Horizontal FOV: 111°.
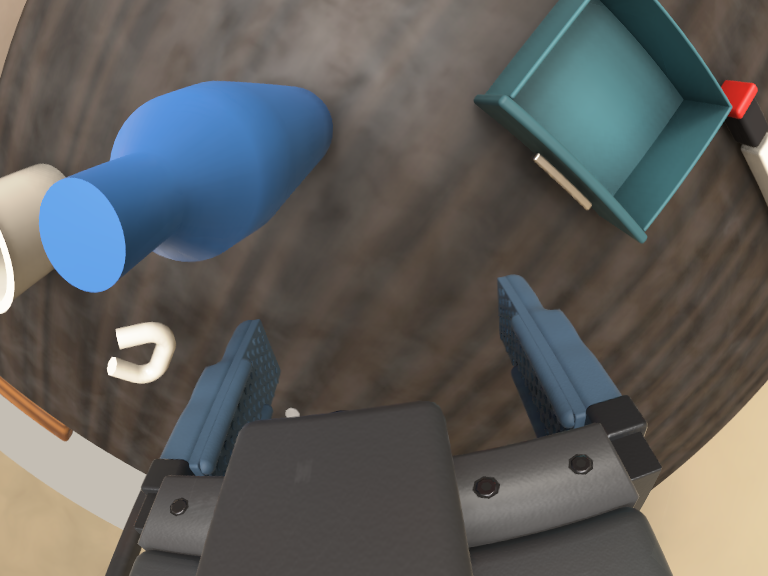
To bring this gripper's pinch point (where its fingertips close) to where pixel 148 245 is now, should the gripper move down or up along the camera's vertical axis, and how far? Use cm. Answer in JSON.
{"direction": "up", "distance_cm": 2.6}

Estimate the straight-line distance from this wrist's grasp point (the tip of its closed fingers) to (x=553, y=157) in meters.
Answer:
0.156

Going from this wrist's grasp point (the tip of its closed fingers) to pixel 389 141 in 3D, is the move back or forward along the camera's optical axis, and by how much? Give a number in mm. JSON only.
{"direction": "forward", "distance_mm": 109}

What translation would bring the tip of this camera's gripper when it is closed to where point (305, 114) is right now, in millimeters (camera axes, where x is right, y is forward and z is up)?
(-37, 17, 99)

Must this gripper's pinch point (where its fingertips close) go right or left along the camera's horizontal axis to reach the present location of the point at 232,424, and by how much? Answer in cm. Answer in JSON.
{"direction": "left", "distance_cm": 4.6}

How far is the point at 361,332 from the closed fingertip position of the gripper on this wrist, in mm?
185

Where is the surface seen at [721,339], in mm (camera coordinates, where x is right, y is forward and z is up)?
(418, 361, -64)

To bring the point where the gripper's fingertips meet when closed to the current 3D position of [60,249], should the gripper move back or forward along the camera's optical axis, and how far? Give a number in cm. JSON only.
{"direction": "back", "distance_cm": 9.1}

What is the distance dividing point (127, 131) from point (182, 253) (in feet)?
0.138

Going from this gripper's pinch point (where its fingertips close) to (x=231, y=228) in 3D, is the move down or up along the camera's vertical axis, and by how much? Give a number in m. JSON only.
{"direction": "up", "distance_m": 0.034}

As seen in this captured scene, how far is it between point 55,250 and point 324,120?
18.7 cm

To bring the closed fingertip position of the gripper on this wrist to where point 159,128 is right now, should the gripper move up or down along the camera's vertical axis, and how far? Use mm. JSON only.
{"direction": "up", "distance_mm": 60}

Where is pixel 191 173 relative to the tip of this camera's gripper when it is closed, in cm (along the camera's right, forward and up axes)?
(-5.0, -6.5, 4.6)

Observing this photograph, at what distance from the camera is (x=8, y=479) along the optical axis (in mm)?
1666

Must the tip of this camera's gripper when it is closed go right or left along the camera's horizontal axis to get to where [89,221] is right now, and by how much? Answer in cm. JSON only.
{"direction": "left", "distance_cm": 5.9}

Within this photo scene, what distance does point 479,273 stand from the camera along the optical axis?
316 millimetres

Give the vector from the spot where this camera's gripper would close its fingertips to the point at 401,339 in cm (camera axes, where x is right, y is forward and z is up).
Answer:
(1.6, 18.7, -2.9)

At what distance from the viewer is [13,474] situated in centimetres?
172.3

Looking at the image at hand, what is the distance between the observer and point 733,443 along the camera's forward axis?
0.498 m

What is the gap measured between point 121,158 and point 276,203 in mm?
64
